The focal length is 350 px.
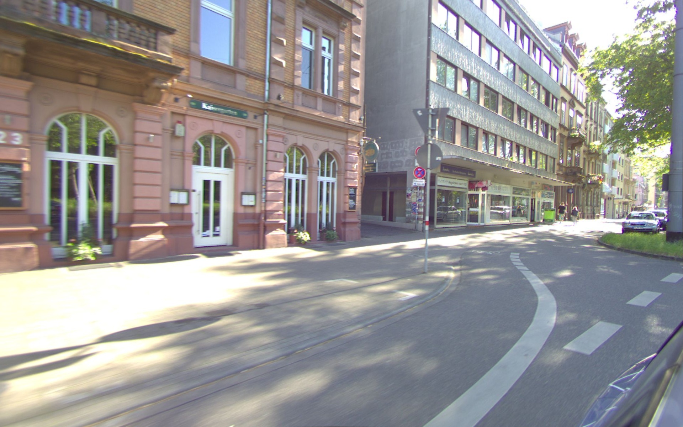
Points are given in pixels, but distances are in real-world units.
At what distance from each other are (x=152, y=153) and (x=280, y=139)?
389 centimetres

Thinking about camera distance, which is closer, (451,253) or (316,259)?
(316,259)

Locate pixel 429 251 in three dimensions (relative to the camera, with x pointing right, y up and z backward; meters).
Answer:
(2.98, -1.31, -11.41)

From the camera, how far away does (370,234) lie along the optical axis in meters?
15.2

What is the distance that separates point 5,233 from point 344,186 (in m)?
9.61

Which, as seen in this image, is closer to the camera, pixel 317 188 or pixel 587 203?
pixel 317 188

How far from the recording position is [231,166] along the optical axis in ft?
35.1

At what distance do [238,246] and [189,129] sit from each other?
344 cm

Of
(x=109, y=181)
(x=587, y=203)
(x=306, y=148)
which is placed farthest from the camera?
(x=587, y=203)

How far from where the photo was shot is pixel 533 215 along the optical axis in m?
29.4

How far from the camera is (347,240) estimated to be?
13.1 meters

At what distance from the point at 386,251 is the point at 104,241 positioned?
296 inches

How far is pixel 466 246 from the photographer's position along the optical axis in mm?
12989

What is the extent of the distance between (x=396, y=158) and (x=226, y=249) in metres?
11.7

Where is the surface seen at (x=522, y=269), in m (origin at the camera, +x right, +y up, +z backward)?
(4.52, -1.40, -8.60)

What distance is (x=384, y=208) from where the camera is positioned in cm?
2499

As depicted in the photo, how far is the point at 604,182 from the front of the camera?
149 ft

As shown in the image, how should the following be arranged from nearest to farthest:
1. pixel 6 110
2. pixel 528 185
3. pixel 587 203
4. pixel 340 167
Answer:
pixel 6 110, pixel 340 167, pixel 528 185, pixel 587 203

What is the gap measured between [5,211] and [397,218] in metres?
17.1

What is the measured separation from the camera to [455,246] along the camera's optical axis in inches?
503

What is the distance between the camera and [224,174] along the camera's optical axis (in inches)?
416

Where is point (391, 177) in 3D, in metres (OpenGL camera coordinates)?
(3.78, 2.16, -24.59)

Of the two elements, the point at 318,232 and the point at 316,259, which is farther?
the point at 318,232
